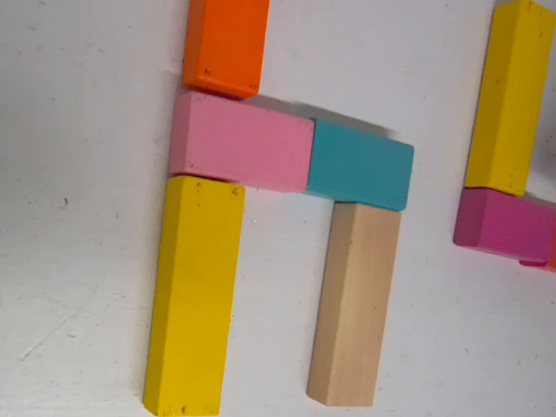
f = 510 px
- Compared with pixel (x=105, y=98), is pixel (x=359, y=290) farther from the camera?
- yes
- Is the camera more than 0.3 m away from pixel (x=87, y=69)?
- no
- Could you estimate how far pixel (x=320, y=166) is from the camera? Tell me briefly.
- Somewhere near 0.233 m.
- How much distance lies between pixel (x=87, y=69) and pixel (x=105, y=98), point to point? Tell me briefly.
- Somewhere around 0.011 m.
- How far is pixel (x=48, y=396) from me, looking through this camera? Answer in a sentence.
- It's about 0.173 m away.
